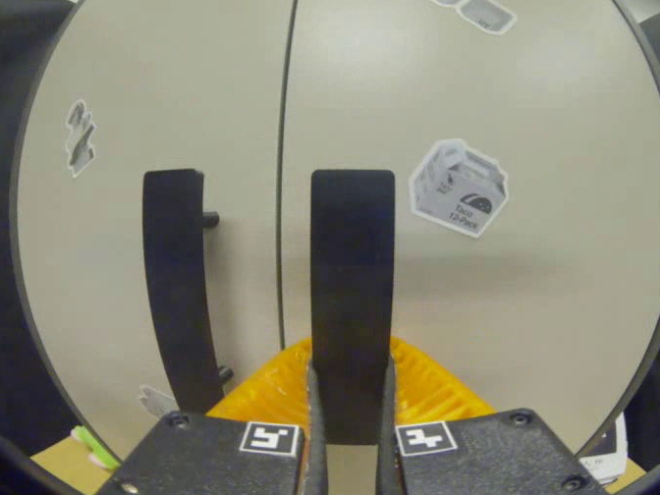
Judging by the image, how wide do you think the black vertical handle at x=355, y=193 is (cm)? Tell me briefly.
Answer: The black vertical handle at x=355, y=193: about 2.7 cm.
